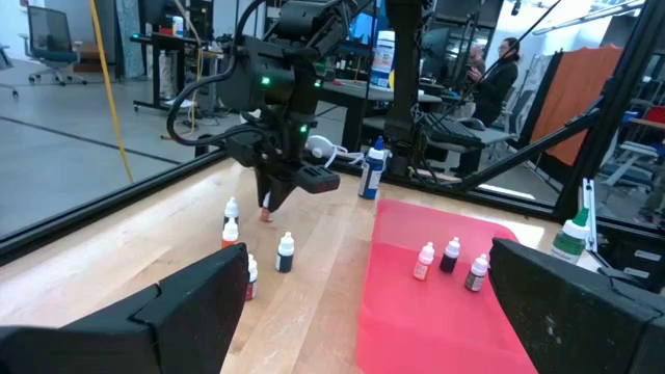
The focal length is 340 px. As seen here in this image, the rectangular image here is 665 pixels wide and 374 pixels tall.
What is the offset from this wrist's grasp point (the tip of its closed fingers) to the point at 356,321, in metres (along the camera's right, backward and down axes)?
(0.011, -0.226, 0.112)

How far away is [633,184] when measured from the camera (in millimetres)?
3045

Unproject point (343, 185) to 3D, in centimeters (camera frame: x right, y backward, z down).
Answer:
(1.6, -66.0, -0.9)

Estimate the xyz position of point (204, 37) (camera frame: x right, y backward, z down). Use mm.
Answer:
(-1344, -3422, -1561)

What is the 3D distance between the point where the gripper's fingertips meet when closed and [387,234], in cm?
39.3

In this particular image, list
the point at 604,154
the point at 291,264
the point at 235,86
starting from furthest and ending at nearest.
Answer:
the point at 604,154 > the point at 291,264 > the point at 235,86

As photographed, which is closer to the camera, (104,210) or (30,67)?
(104,210)

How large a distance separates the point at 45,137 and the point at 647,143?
4948mm

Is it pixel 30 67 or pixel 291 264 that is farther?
pixel 30 67

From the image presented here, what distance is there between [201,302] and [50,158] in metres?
2.780

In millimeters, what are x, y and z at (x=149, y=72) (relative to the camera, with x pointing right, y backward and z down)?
(-2107, -3774, -1336)

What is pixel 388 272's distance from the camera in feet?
1.380

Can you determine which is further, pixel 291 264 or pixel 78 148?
pixel 78 148

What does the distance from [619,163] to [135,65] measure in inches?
196.42

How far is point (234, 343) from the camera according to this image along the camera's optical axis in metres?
0.284

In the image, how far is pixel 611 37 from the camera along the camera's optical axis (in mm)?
3086

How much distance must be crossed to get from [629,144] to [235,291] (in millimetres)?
3912

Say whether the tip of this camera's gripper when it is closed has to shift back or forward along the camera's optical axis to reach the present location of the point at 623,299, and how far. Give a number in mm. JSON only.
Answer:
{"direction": "back", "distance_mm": 45}

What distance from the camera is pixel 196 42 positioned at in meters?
3.352

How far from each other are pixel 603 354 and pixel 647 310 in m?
0.012

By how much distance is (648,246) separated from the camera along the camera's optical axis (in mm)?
625

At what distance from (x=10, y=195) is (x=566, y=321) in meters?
2.364

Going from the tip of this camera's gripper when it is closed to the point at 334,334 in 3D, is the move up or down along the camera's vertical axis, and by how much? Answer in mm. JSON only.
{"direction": "down", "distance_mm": 115}

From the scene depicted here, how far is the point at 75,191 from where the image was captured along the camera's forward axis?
6.053ft

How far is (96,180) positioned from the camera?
2.011 m

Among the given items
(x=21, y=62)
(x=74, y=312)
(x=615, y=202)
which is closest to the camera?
(x=74, y=312)

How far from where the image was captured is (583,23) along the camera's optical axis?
126.71 inches
